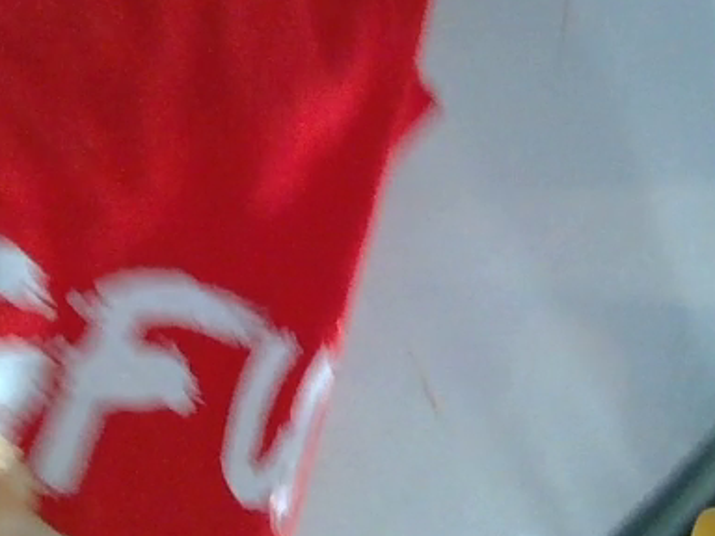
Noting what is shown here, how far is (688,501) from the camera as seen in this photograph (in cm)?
39.0

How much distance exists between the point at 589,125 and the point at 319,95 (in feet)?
0.481

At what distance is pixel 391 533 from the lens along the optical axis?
25.8 centimetres

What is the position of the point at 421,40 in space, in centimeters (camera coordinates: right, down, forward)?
(2.2, -7.7, 25.1)

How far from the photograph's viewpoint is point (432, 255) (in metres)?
0.263

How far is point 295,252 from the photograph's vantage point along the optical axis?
218 millimetres

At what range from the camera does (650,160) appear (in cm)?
34.9

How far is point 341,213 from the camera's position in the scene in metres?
0.227

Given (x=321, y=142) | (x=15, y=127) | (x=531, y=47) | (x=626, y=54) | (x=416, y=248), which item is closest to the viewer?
(x=15, y=127)

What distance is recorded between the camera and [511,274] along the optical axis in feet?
0.954

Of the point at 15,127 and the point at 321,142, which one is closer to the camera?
the point at 15,127

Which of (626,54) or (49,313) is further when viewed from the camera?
(626,54)

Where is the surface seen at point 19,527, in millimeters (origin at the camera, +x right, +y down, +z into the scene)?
(-81, 62, 169)

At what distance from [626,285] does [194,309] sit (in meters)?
0.219

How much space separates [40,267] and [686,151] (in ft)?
1.025

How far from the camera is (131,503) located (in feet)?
0.614

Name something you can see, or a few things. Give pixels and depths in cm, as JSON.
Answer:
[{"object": "white lettering", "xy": [146, 371], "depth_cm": 19.3}]

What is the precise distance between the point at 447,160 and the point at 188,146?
105mm
